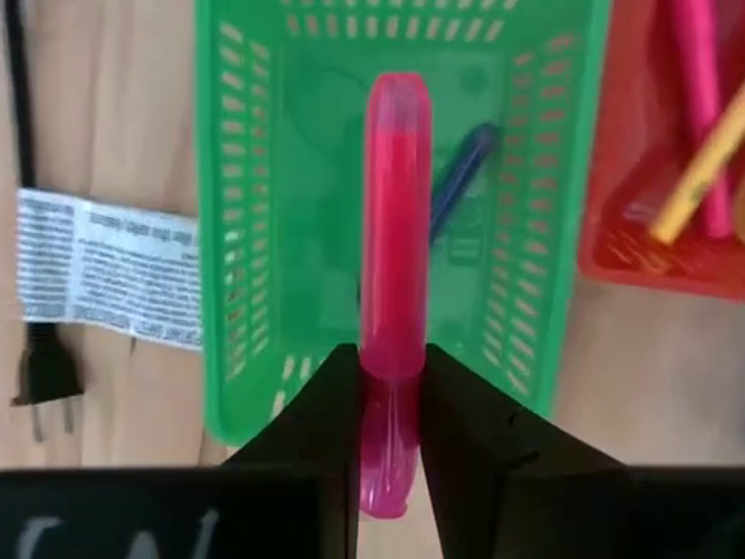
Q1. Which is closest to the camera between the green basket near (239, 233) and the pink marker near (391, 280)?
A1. The pink marker

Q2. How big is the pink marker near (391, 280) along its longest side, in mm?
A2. 85 mm

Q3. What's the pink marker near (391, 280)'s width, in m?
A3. 0.012 m

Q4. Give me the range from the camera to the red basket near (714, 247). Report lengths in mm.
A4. 185 mm

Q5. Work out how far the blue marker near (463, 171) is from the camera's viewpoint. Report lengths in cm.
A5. 19.5 cm

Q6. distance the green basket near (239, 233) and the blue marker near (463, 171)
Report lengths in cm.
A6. 8.9 cm

